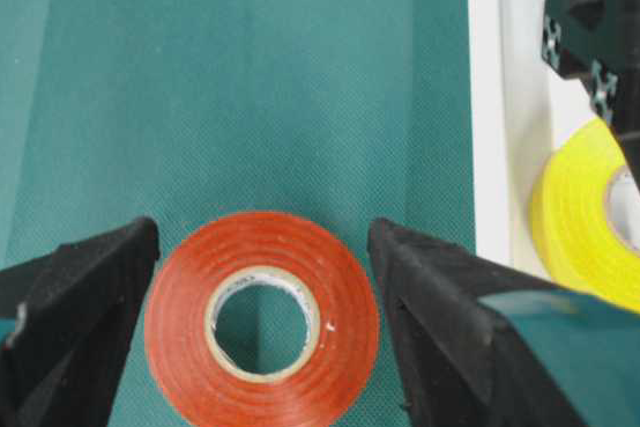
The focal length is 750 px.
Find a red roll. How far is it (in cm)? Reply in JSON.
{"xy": [239, 251], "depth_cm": 24.4}
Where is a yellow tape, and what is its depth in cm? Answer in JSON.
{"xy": [581, 249], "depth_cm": 24.4}
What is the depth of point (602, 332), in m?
0.088
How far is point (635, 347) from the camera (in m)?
0.083
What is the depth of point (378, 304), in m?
0.255
